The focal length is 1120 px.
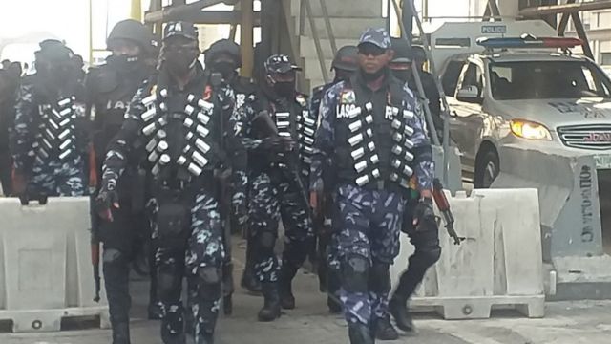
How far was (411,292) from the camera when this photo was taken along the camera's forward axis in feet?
25.3

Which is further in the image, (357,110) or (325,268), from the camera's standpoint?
(325,268)

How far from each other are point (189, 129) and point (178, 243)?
67 centimetres

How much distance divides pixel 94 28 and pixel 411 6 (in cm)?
1652

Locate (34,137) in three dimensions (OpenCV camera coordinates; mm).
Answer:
(-2040, -263, 8430)

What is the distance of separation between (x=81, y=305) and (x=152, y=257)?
1.23m

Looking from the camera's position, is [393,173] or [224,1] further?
[224,1]

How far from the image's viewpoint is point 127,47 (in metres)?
7.11

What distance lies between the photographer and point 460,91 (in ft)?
46.0

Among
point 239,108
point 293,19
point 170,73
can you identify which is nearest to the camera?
point 170,73

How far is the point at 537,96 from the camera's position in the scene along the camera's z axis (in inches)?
532

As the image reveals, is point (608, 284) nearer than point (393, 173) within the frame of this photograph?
No

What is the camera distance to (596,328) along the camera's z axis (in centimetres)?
805

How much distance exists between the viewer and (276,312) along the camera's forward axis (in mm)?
8180

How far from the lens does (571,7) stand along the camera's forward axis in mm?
17703

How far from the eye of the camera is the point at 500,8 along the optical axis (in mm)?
19859

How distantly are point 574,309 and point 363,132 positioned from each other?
2.96 metres

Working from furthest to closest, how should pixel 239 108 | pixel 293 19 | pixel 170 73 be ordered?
pixel 293 19, pixel 239 108, pixel 170 73

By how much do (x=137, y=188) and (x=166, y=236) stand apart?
386 mm

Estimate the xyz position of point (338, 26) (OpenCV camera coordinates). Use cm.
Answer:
(41, -181, 1389)

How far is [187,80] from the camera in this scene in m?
6.59

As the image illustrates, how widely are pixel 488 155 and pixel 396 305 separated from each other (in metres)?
5.94

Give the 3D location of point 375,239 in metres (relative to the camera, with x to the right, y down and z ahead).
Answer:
(0.43, 0.41, 6.86)
